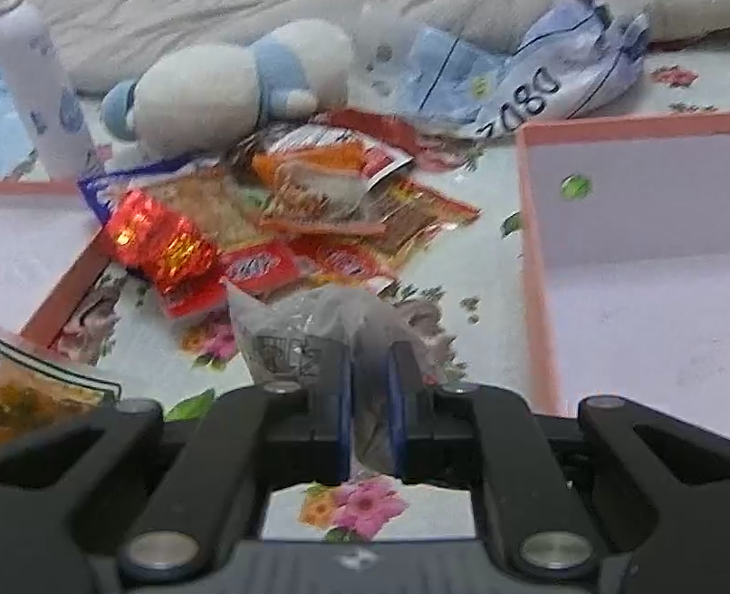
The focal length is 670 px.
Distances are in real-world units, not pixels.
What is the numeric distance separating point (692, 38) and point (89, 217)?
27.22 inches

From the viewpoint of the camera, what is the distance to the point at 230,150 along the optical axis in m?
0.612

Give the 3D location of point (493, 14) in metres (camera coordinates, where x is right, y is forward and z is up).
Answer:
(0.141, 0.671, 0.303)

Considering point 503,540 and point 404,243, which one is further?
point 404,243

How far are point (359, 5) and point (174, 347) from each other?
1.424 feet

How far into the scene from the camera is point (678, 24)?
25.73 inches

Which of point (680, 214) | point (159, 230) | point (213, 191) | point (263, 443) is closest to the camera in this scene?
point (263, 443)

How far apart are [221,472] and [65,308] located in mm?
483

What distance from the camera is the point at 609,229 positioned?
446 millimetres

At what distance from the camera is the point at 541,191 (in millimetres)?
432

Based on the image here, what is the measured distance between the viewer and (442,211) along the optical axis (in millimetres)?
536

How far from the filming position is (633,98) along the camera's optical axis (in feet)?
2.039

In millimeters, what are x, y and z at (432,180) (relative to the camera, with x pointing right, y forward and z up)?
(59, 573, 100)

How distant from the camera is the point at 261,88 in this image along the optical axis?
61.0 centimetres

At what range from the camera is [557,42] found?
56.2cm

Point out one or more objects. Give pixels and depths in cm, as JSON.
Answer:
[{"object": "grey crinkled packet", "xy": [315, 334], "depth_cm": 13.5}]

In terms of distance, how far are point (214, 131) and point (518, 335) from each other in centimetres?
34.1

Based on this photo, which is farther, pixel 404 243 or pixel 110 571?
pixel 404 243
